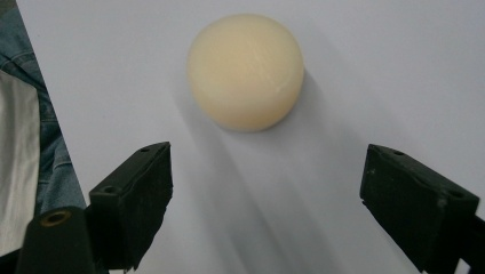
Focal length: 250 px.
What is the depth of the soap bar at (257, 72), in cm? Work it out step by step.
Physical span ≈ 6.2 cm
Edge pixels: (187, 72), (303, 72)
Span in pixels = 303 - 187 = 116 px
Distance = focal length * physical span / span in pixels = 250 * 6.2 / 116 = 13.4 cm
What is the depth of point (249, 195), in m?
0.147
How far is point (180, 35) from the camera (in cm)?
18.1
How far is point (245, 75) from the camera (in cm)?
12.7
